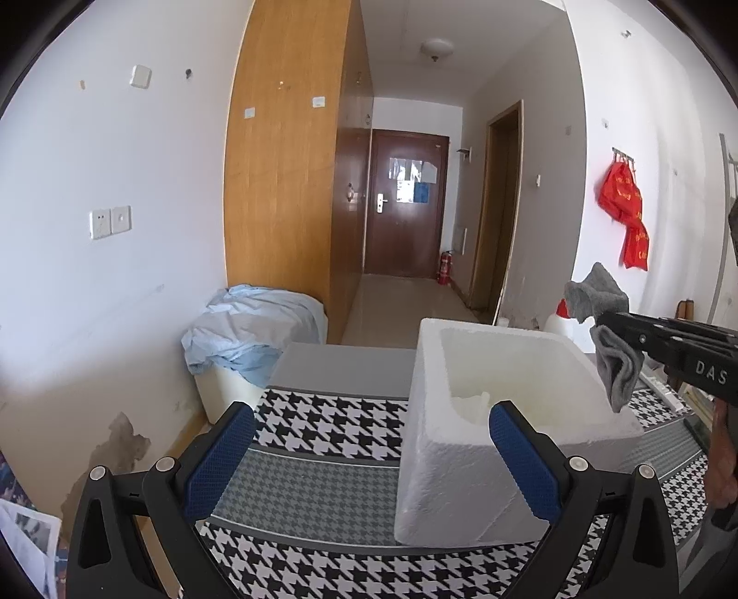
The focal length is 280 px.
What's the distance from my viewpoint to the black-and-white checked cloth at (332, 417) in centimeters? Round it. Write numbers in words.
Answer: Thirty-seven centimetres
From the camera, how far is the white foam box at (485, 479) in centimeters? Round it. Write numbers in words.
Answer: Fifteen centimetres
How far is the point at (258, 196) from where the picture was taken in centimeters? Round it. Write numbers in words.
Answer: One hundred twenty-three centimetres
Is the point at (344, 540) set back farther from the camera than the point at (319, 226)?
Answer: Nope
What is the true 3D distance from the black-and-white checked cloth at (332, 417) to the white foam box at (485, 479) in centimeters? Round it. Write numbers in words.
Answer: Twenty-six centimetres
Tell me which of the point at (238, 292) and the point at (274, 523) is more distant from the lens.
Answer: The point at (238, 292)
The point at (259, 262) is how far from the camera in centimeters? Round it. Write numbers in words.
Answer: One hundred thirty-eight centimetres
